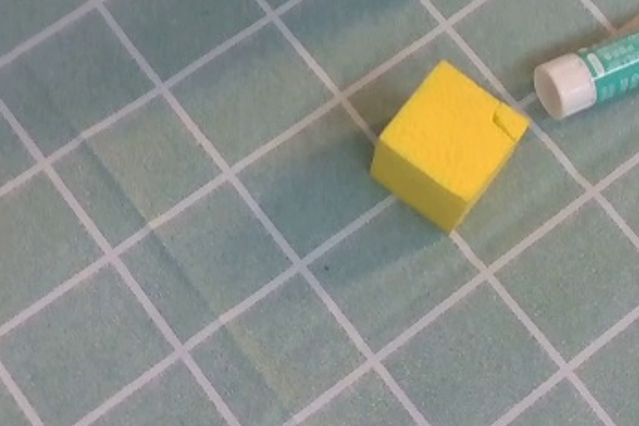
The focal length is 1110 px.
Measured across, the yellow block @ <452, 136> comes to 4 cm.
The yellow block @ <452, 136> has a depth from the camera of 35 cm.
